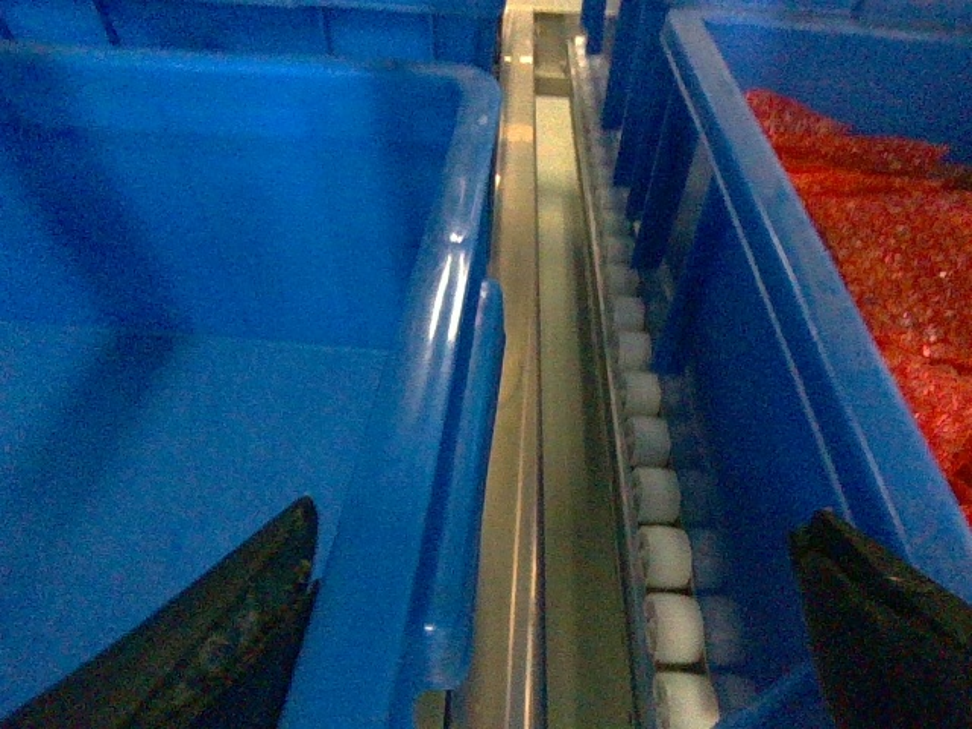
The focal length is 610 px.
- I need to know whether the grey rail near (524, 380) is less than 50 centimetres from the hand's fingertips.
(1) Yes (2) No
- (1)
